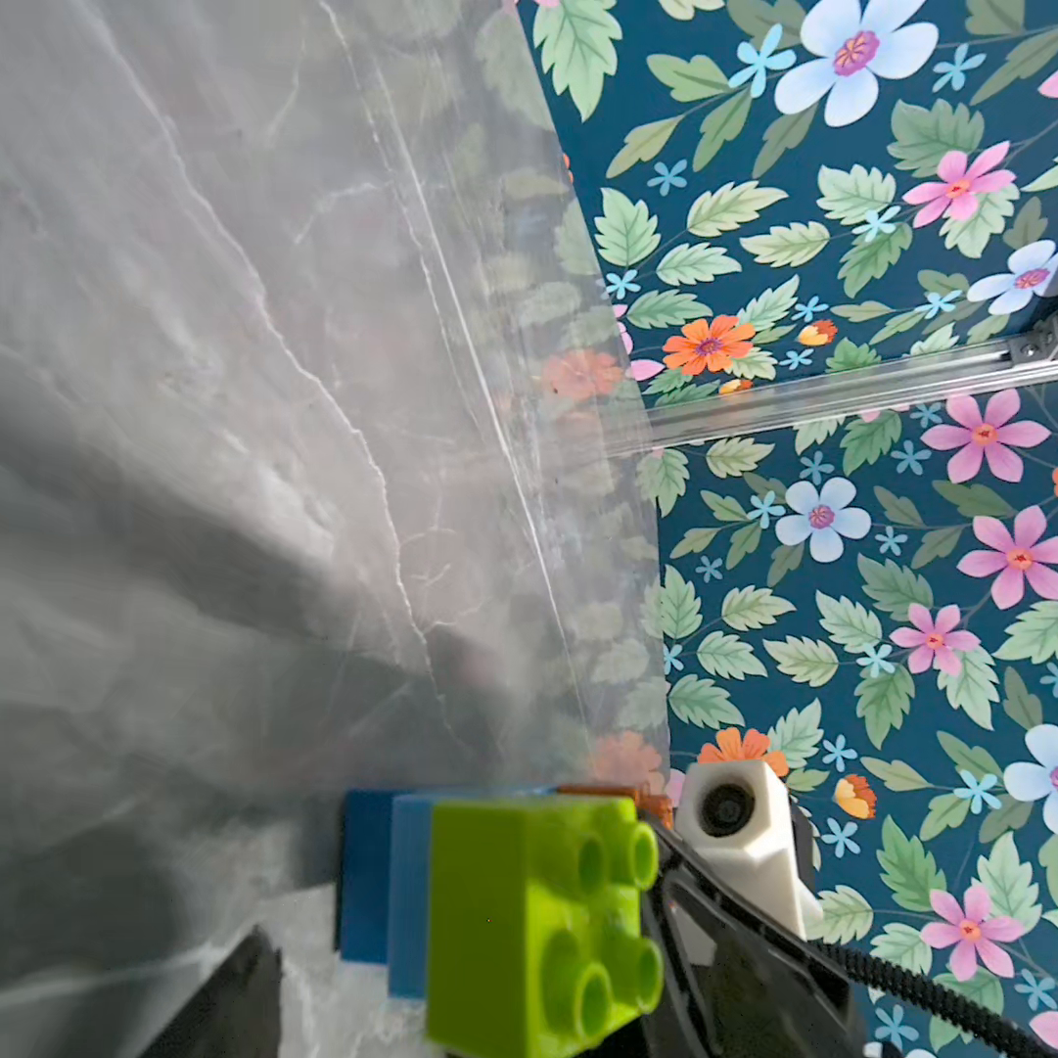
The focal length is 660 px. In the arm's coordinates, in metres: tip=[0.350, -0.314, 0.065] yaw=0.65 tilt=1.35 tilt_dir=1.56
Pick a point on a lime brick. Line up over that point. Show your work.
Lime brick: at (544, 964)
Going straight down, the gripper lands at: (510, 962)
Offset right in the image ≈ -0.010 m (measured in the arm's xy plane; from this camera angle, the point appears right of the landing spot)
Offset up in the image ≈ 0.000 m
Image right, in the arm's axes = (cos(yaw), sin(yaw)) = (cos(0.65), sin(0.65)) = (0.796, 0.605)
Image up, in the arm's axes = (-sin(yaw), cos(yaw)) = (-0.605, 0.796)
Move = offset right · image right + offset up · image up = -0.010 · (0.796, 0.605) + 0.000 · (-0.605, 0.796) = (-0.008, -0.006) m
Goal = tip + move = (0.350, -0.314) + (-0.008, -0.006) = (0.342, -0.320) m
Length of the move = √((-0.008)² + (-0.006)²) = 0.010 m
Lined up before moving (within 0.02 m)? 0.010 < 0.02, so yes
